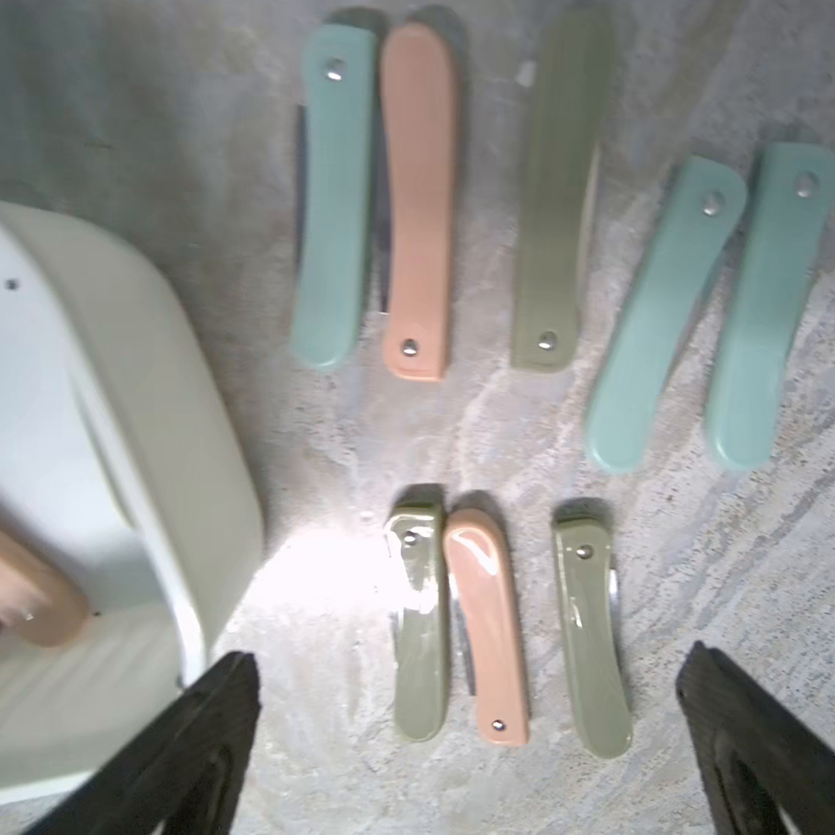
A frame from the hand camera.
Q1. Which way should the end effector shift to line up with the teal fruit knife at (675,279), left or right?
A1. Right

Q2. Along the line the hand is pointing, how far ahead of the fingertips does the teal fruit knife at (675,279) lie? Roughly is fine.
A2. 0.09 m

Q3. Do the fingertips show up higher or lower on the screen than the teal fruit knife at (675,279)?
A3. Lower

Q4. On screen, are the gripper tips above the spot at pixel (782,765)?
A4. Yes

